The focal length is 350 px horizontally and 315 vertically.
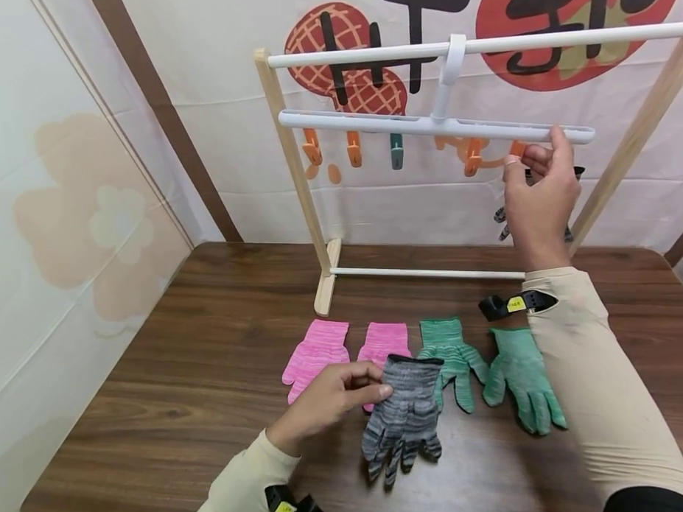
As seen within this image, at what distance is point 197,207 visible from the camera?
801 mm

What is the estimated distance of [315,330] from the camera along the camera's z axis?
0.633 meters

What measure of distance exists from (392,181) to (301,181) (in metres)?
0.216

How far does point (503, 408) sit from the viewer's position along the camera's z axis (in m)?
0.507

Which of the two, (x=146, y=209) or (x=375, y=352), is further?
(x=146, y=209)

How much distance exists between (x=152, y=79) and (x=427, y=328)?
2.098ft

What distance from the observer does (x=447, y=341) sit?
0.586 meters

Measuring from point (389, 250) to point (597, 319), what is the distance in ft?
1.497

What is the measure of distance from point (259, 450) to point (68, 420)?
15.69 inches

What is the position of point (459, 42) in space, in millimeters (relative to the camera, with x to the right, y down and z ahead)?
(115, -231, 345)

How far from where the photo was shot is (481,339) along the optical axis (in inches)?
23.06

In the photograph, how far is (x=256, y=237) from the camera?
82.8cm

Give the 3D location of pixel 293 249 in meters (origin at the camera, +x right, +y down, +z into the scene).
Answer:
(-0.111, -0.017, 0.824)

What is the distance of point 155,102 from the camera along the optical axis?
23.58 inches

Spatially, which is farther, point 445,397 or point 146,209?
point 146,209

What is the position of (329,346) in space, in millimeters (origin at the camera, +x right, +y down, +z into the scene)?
(-20, 171, 603)

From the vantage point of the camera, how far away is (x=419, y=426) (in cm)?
42.9

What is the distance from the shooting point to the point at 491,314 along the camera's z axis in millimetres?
394

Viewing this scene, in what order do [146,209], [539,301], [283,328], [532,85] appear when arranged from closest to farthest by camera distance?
[539,301] < [532,85] < [283,328] < [146,209]

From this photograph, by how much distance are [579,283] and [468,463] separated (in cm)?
30.6

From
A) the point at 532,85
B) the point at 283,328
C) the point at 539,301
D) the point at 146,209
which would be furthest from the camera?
the point at 146,209

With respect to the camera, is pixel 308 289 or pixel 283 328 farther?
pixel 308 289

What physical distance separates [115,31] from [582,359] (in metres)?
0.758
